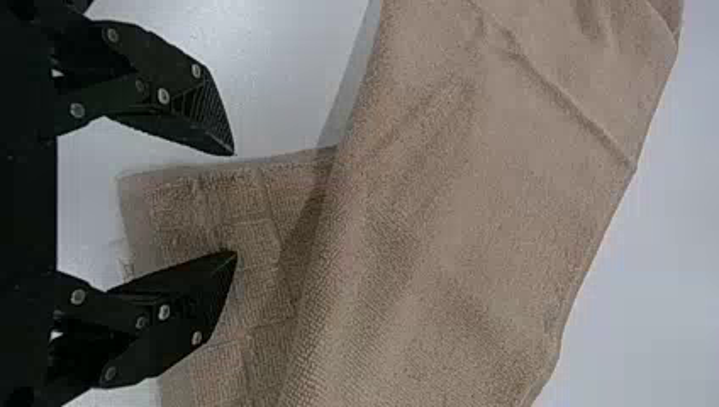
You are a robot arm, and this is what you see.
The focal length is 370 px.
Q1. If I'm looking through this camera, how far away is the towel located at (245, 211)?
A1. 20.5 cm.

Q2. If I'm looking through this camera, how far away is the spot at (134, 199)?
A2. 18.7 cm.

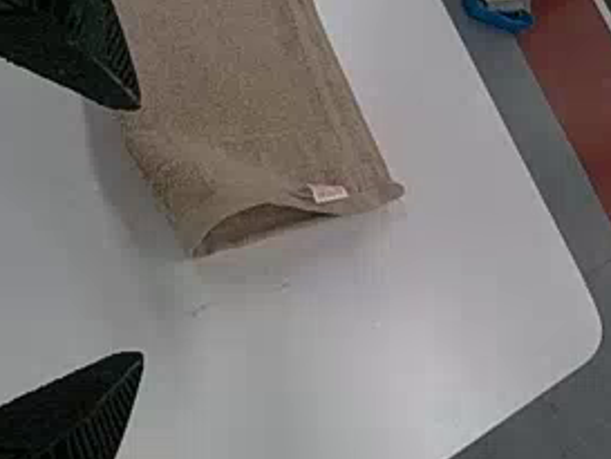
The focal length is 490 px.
Q3. If I'm looking through this camera, how far away is the spot at (509, 41)?
A3. 198.7 cm.

Q4. If I'm looking through this camera, how far away is the small pale tag located at (327, 193)?
A4. 31.8 cm.

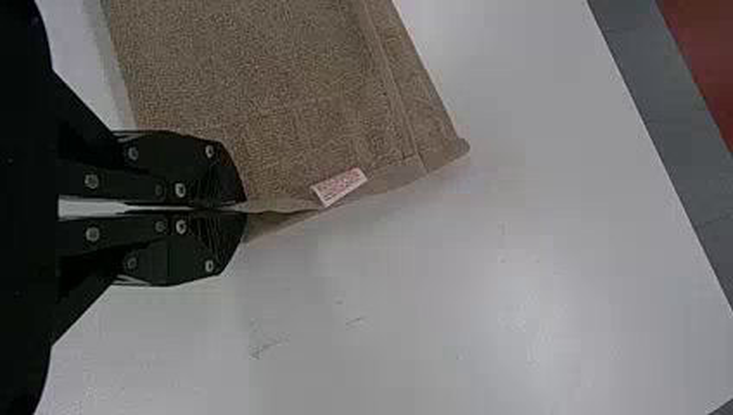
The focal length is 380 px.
Q5. If I'm looking through this camera, how far away is the towel located at (284, 94)?
A5. 22.6 cm.

Q6. If I'm looking through this camera, how far away is the spot at (26, 63)?
A6. 10.0 cm.

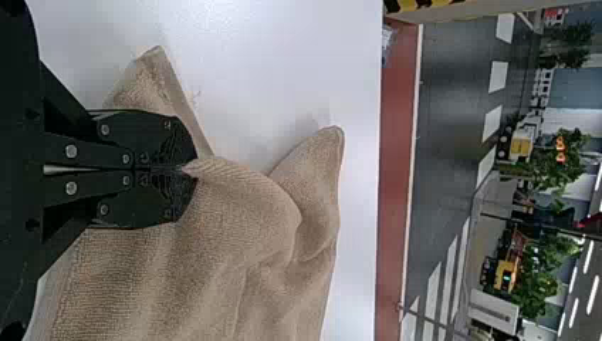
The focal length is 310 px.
Q7. If I'm looking through this camera, how far away is the towel located at (234, 213)?
A7. 25.7 cm.

Q8. If I'm looking through this camera, how far away is the spot at (562, 84)?
A8. 922.8 cm.

